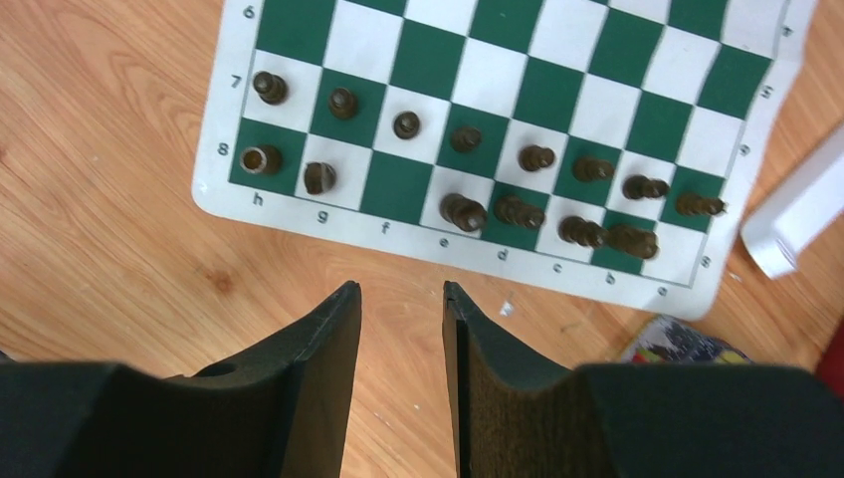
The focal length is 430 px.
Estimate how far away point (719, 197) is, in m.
0.273
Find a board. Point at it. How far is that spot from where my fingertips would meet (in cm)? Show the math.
Where the fingertips would meet: pixel (400, 292), depth ≈ 14.9 cm
Board: pixel (637, 84), depth ≈ 25.5 cm
Ahead = object depth - fingertip depth = 25.5 - 14.9 = 10.6 cm
Right of the fingertips ≈ 13.8 cm
Down from the fingertips ≈ -11.1 cm
Distance = √(ahead² + right² + down²) = √(10.6² + 13.8² + (-11.1)²) = 20.6 cm
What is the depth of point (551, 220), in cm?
26.3
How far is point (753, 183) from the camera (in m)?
0.275
